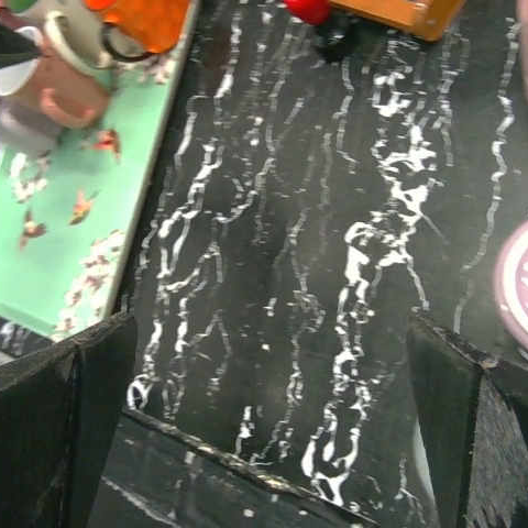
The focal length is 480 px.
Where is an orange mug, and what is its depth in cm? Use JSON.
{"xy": [147, 21], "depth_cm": 50.1}
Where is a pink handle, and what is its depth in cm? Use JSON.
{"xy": [61, 116], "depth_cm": 51.8}
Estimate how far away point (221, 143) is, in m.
0.48
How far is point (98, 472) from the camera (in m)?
0.12
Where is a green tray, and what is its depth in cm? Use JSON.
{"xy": [44, 285], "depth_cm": 57.5}
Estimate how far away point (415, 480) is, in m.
0.33
